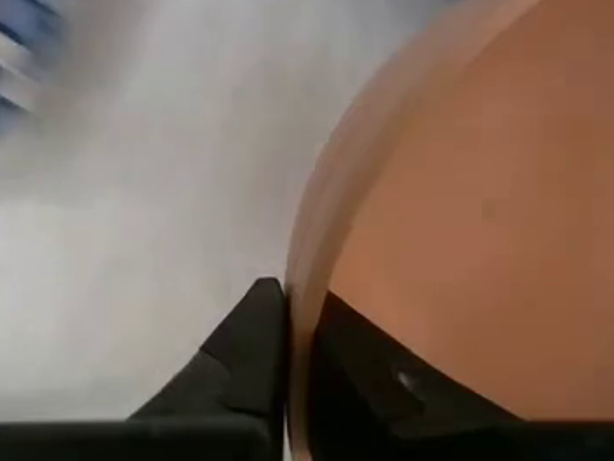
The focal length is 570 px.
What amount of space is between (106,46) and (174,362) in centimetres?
11.5

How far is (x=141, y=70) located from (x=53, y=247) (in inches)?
2.61

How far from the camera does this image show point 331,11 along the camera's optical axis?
0.652 feet

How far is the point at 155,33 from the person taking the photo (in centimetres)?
17.7

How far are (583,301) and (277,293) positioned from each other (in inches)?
3.27

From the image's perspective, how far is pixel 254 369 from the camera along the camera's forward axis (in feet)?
0.231

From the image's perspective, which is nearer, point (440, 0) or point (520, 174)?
point (520, 174)

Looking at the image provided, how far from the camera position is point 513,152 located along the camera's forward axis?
0.127 meters

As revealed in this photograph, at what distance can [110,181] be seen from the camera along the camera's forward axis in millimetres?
183

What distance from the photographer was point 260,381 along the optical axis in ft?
0.220

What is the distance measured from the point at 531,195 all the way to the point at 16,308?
0.160 metres

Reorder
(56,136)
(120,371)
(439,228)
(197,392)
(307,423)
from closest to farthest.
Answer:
1. (197,392)
2. (307,423)
3. (439,228)
4. (56,136)
5. (120,371)

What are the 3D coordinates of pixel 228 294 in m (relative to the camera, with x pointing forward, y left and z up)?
(0.209, 0.030, -0.024)

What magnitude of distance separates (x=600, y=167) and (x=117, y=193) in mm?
139

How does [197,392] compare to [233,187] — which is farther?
[233,187]

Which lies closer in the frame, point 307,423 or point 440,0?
point 307,423

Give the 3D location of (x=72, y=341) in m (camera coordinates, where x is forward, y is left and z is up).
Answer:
(0.190, 0.083, -0.039)

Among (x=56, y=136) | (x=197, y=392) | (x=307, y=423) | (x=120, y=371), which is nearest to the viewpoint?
(x=197, y=392)

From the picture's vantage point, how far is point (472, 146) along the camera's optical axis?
124 mm

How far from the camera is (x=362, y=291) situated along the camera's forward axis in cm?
12.7

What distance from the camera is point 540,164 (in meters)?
0.130

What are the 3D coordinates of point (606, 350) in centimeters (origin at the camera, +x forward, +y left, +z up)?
(14.6, -7.1, -2.9)

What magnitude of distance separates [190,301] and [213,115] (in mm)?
68
